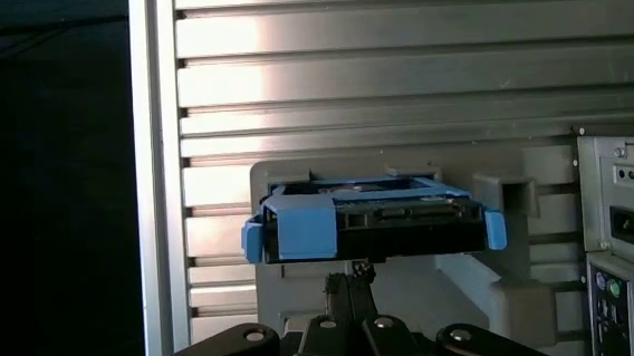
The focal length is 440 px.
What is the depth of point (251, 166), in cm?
34.6
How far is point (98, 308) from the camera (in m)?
1.12
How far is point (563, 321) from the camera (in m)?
0.35
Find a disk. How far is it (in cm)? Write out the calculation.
Pixel: (371, 220)
Opposite edges: (244, 224), (502, 213)
Span in the image = sqrt((502 - 244)^2 + (224 - 213)^2) = 258 px
Real span ≈ 11.2 cm
Depth = focal length * real span / span in the image = 440 * 11.2 / 258 = 19.1 cm
